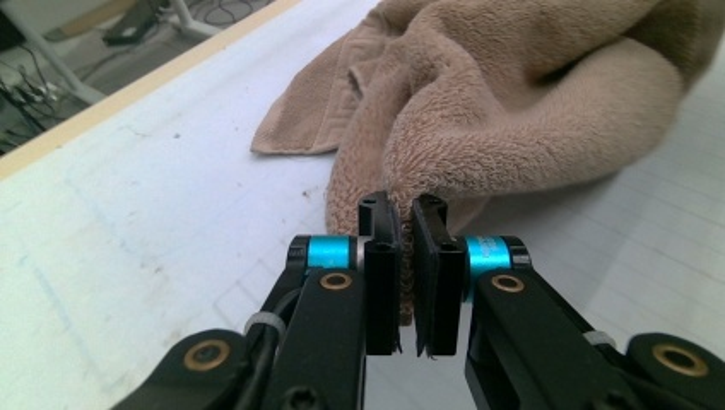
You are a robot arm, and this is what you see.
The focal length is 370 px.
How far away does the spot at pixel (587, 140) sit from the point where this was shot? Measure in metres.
~0.155 m
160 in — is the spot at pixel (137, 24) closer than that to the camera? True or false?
true
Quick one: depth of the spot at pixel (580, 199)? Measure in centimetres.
~24.8 cm
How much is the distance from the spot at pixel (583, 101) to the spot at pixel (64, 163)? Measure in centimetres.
~41.4 cm
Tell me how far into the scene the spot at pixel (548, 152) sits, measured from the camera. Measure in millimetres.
~143 mm
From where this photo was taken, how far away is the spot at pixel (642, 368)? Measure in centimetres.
~5.3 cm
